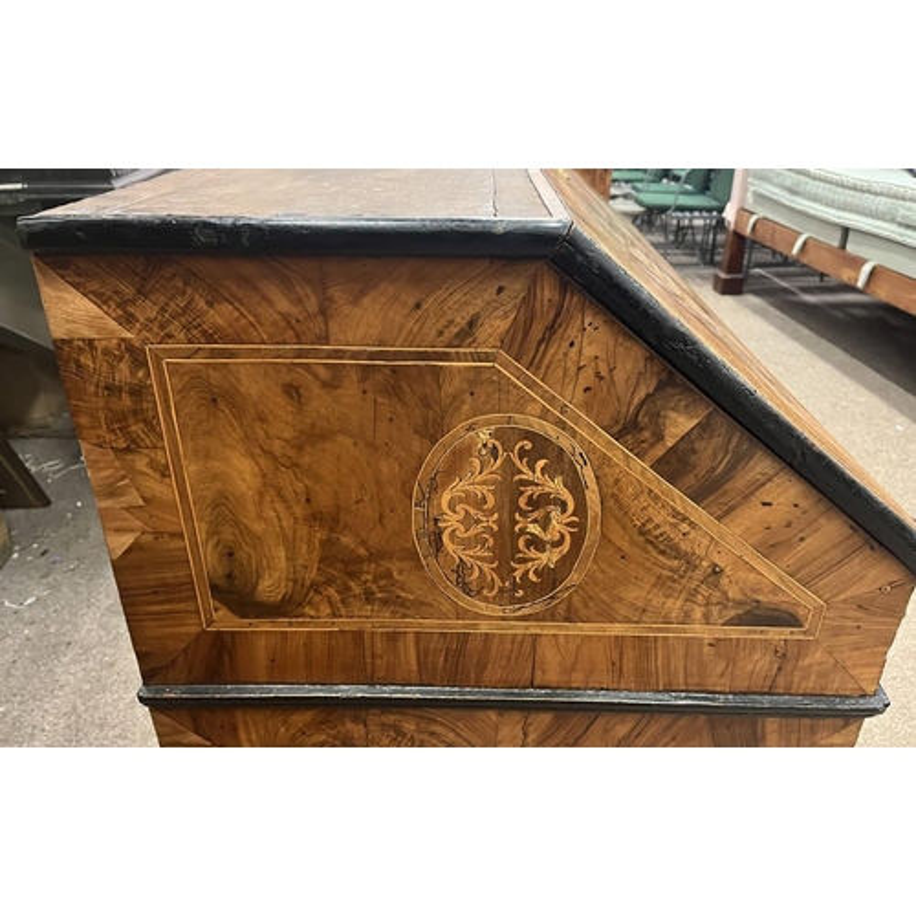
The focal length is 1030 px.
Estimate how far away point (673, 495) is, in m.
0.707
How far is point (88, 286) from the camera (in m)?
0.655
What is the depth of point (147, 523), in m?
0.724
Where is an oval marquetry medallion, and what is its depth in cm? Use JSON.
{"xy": [506, 515], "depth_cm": 71.9}
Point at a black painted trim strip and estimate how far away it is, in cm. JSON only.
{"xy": [512, 700], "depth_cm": 77.5}
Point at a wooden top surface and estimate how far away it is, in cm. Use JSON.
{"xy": [317, 213], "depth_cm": 64.5}
